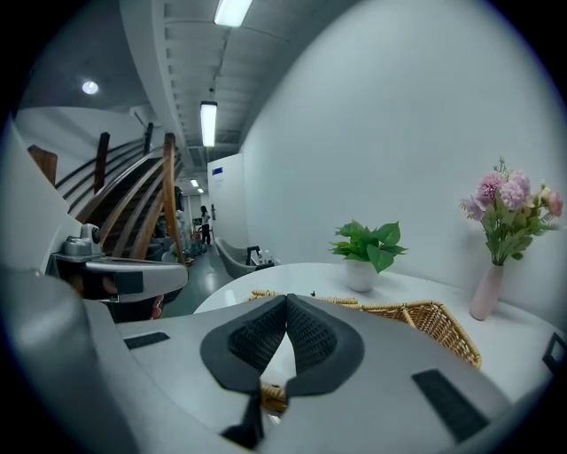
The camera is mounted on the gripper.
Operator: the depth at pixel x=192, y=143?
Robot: 2.366 meters
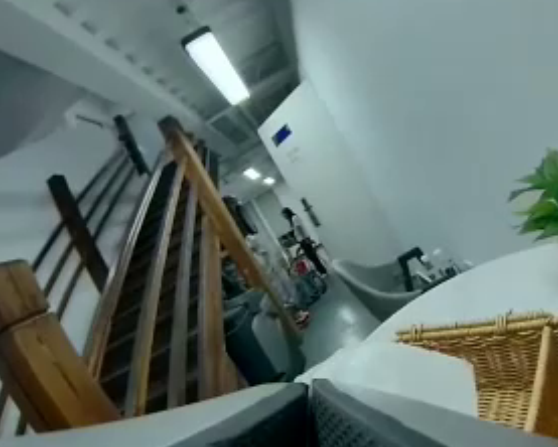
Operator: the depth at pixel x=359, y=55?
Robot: 1.265 meters
